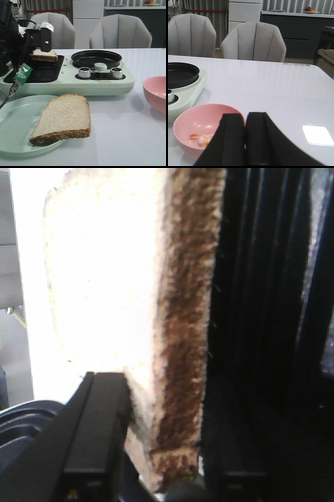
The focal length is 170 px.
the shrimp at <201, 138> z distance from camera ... 0.334 m.
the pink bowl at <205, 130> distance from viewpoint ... 0.365 m.
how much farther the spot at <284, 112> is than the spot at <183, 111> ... 0.119 m.
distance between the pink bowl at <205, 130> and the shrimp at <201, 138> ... 0.032 m.
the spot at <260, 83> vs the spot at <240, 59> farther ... The spot at <240, 59>.
